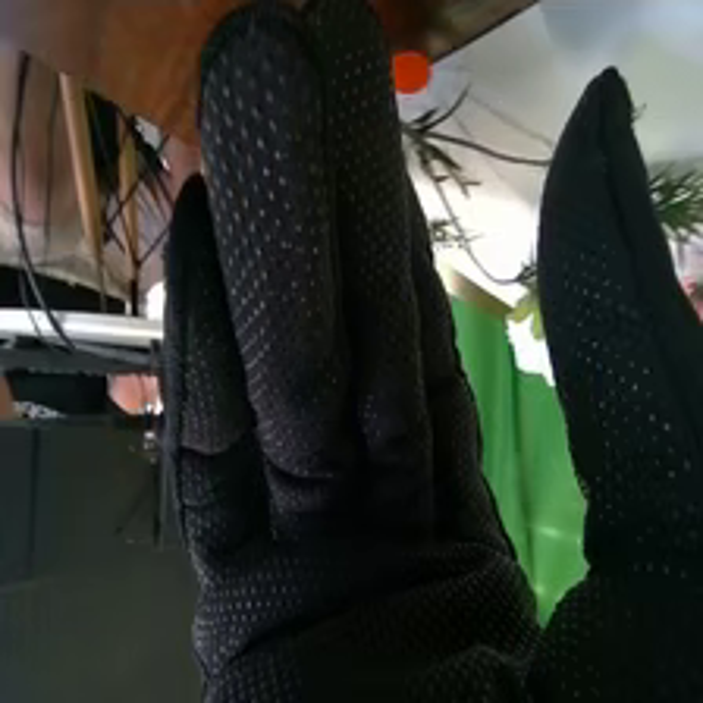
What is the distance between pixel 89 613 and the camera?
2.069 ft

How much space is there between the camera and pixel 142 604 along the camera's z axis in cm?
68.2

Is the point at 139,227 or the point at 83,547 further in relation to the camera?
the point at 139,227

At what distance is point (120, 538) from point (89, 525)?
53 mm

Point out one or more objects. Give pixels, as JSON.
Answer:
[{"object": "green sprig", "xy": [679, 199]}]

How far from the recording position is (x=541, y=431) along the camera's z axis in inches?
50.05

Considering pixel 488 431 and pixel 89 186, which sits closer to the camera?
pixel 89 186

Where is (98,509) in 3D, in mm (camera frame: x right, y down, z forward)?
(-478, 169, 655)

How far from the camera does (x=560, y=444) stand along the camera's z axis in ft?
4.041

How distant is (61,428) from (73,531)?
108mm

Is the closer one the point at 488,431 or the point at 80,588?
the point at 80,588

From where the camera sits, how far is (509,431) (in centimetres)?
133.5

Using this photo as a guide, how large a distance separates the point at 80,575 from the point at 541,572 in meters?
1.316

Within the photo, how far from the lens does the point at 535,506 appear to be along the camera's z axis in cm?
126.4

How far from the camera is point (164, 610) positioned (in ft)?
2.309

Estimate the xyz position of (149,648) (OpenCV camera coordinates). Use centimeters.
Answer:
(-39.9, 32.6, 68.0)

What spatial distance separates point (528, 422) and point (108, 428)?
1.277 metres

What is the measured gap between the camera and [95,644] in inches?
24.84
